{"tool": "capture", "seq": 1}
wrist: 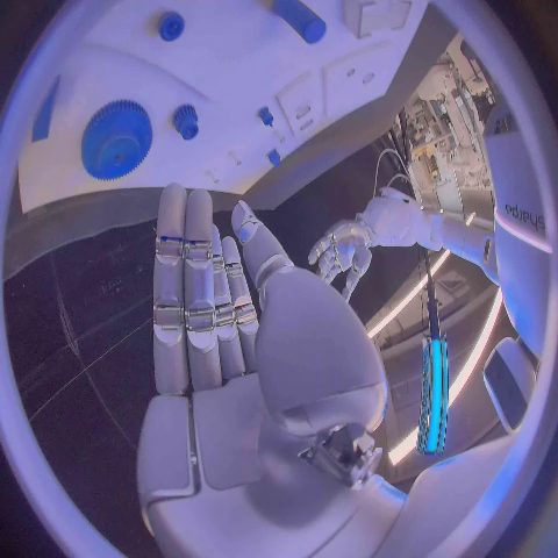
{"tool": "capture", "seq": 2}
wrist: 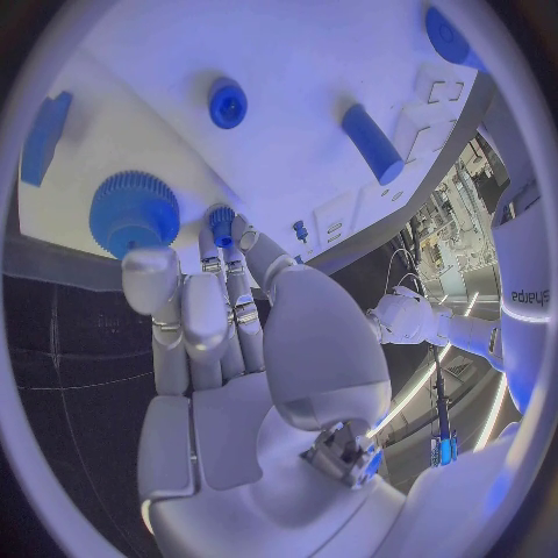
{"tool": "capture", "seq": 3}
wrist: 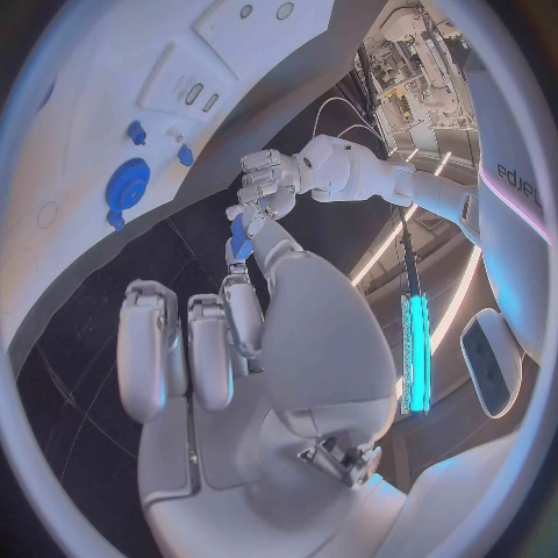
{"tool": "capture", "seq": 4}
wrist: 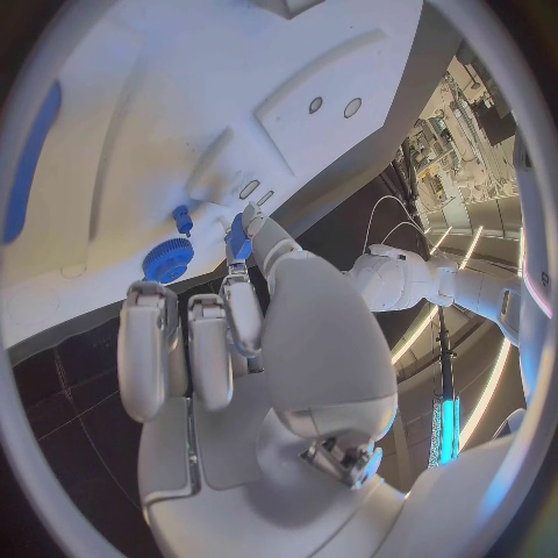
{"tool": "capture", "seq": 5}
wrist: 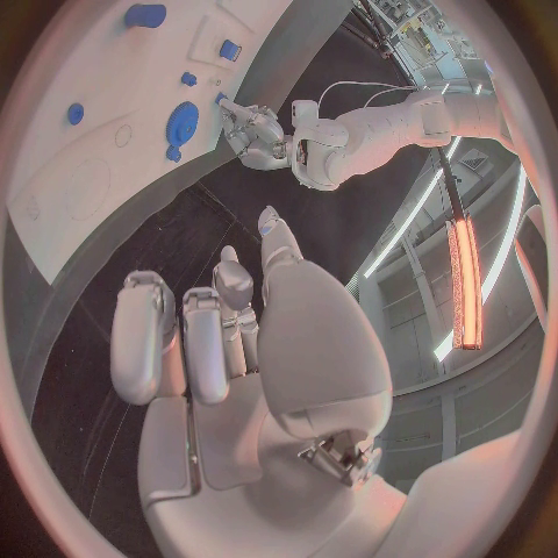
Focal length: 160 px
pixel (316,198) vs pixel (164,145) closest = Pixel (164,145)
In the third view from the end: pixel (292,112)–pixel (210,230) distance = 73 centimetres
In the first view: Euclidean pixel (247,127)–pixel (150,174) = 13 centimetres
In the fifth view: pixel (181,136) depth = 18 centimetres
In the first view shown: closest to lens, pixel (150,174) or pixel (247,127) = Pixel (150,174)
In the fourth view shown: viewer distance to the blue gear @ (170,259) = 14 centimetres
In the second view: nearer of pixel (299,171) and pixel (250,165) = Pixel (250,165)
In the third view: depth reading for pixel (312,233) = 110 centimetres
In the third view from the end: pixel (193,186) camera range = 35 centimetres
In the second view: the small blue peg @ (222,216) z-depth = 11 centimetres
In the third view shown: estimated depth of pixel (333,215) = 109 centimetres
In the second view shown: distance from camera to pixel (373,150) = 6 centimetres
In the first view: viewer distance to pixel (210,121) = 13 centimetres
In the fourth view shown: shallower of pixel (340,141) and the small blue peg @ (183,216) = The small blue peg @ (183,216)
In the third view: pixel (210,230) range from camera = 94 centimetres
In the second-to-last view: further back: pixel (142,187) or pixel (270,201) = Pixel (270,201)
